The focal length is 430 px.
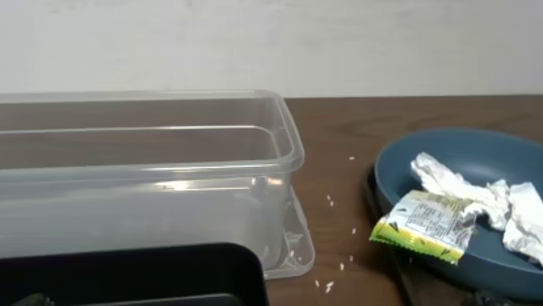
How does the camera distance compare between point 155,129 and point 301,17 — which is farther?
point 301,17

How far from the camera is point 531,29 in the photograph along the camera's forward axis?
0.62 m

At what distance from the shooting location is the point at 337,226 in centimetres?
37.6

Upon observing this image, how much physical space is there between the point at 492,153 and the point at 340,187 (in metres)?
0.15

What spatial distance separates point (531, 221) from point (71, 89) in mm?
565

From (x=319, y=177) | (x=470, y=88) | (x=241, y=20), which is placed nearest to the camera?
(x=319, y=177)

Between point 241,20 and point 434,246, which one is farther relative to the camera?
point 241,20

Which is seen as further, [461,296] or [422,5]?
[422,5]

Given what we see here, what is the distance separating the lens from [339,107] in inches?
23.76

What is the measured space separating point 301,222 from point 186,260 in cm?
11.5

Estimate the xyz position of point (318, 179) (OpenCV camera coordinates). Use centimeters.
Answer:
(4.7, 2.7, 44.2)

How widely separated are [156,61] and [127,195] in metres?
0.36

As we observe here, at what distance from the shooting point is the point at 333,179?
0.44 m

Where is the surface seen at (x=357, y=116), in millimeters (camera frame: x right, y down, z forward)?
(114, -49, 579)

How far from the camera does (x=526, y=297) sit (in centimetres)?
28.7

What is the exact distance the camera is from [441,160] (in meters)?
0.43

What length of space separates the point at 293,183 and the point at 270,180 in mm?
166

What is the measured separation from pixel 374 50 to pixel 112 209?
0.46 meters

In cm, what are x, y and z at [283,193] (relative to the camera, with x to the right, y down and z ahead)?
(0.8, 2.7, 28.2)

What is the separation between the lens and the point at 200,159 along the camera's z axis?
0.40 m

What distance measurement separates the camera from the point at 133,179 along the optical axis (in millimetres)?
253

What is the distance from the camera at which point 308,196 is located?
0.41m

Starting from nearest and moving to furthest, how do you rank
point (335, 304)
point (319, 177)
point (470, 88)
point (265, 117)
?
point (335, 304) → point (265, 117) → point (319, 177) → point (470, 88)
